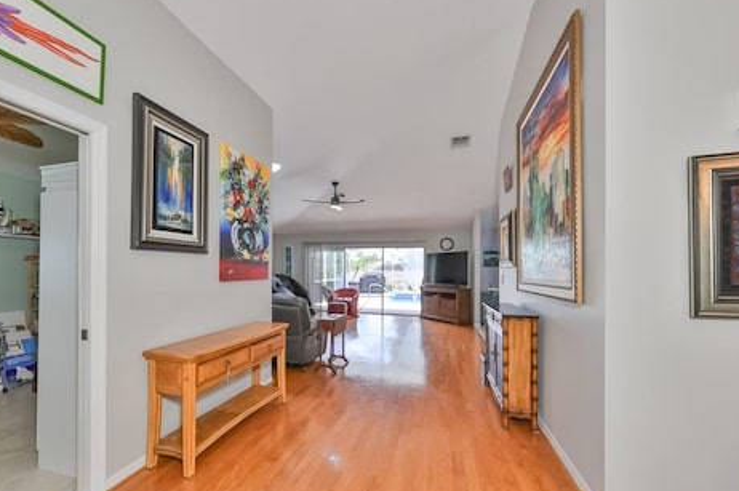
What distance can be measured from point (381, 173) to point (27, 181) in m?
4.98

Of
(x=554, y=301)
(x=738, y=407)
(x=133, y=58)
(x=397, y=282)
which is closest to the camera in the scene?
(x=738, y=407)

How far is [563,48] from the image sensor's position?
87.4 inches

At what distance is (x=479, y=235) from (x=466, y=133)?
10.9 ft

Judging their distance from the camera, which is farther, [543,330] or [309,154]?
[309,154]

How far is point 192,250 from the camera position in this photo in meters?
2.47

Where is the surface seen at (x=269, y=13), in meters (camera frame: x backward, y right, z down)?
(-2.45, -0.67, -1.52)

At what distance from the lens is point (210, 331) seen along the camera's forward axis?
8.68ft

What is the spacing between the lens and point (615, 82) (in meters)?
1.78

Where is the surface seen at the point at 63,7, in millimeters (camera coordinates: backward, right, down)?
(-1677, -1441, -1108)

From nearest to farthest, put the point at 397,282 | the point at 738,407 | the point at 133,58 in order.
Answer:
1. the point at 738,407
2. the point at 133,58
3. the point at 397,282

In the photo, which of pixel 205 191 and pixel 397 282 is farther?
pixel 397 282

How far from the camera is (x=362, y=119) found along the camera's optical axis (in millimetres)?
4442

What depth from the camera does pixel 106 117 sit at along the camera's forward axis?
6.18ft

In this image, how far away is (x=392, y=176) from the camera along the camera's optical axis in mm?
6714

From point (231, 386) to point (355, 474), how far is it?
137cm

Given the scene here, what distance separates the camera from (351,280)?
10.6 meters

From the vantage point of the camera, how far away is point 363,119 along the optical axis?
4.46 meters

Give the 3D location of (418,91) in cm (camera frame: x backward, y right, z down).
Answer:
(-406, 50, -163)

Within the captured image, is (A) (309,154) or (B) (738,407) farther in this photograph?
(A) (309,154)

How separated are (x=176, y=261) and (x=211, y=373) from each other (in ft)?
2.57

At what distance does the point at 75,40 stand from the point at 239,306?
2026mm

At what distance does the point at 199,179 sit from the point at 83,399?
4.94 feet
